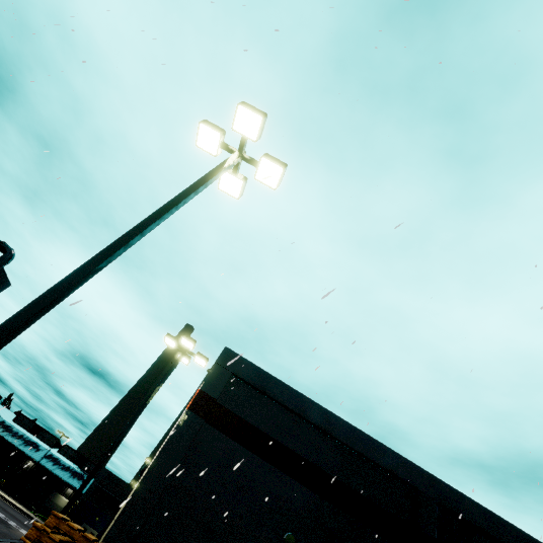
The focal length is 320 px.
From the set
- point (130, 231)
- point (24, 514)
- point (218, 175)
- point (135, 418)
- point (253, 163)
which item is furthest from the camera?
point (24, 514)

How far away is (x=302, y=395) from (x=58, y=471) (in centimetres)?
6876

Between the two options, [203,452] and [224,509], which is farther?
[203,452]

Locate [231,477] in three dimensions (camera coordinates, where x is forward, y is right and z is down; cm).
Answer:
(1358, -167, 833)

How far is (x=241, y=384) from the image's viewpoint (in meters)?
16.0

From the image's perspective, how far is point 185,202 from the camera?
642cm

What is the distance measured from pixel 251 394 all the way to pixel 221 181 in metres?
11.0

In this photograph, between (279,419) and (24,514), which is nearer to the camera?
(279,419)

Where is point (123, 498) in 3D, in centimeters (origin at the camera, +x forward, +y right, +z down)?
(6051, -2709, 4099)

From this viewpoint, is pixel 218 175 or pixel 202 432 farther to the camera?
pixel 202 432

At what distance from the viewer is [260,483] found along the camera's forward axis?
45.2 ft

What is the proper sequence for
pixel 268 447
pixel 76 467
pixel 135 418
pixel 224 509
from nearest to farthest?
pixel 224 509, pixel 135 418, pixel 268 447, pixel 76 467

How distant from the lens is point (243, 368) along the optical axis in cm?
1631

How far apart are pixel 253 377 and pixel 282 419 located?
2.32 metres

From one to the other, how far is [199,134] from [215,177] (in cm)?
177

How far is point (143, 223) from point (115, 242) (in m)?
0.62

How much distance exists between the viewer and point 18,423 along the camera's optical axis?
231 feet

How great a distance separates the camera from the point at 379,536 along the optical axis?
46.0 feet

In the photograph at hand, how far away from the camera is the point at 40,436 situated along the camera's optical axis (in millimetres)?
70398

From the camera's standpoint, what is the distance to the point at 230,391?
15.7 m

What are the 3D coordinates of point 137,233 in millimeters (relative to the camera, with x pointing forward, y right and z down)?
(5405, -2274, -659)

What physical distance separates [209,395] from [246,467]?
3.30 meters

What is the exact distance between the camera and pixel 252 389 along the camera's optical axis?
16067 millimetres
